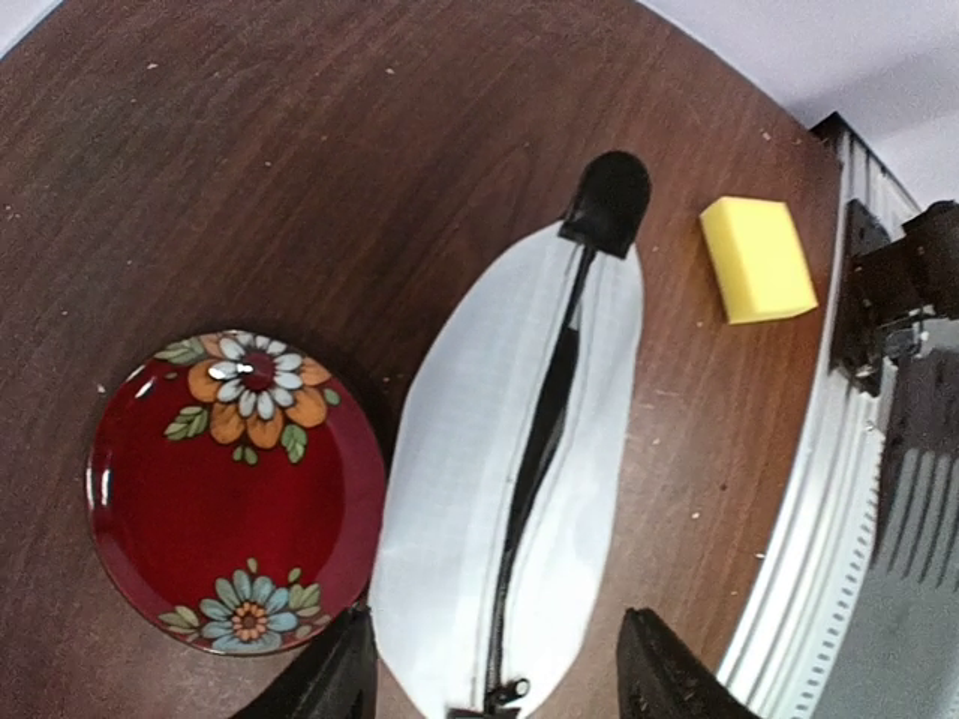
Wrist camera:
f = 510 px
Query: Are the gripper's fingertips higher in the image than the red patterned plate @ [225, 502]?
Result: no
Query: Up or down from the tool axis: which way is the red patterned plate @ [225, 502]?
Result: down
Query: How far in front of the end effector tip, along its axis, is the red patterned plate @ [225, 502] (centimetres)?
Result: about 10.9 centimetres
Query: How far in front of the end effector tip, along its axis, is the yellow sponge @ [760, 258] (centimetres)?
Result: about 25.1 centimetres
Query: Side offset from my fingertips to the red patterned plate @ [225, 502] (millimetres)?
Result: left: 133 millimetres
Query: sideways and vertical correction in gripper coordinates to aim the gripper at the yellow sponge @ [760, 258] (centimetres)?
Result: right: 17.9 centimetres; up: 3.3 centimetres
